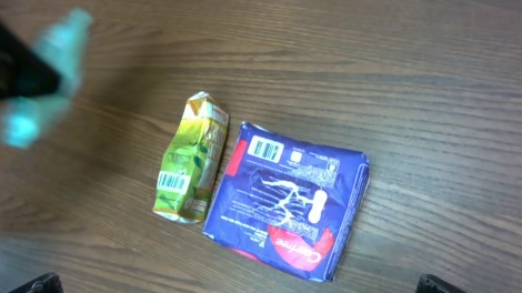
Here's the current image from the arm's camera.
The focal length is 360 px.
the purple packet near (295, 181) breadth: 12 centimetres
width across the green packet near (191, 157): 6 centimetres
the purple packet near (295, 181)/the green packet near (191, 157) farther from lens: the green packet
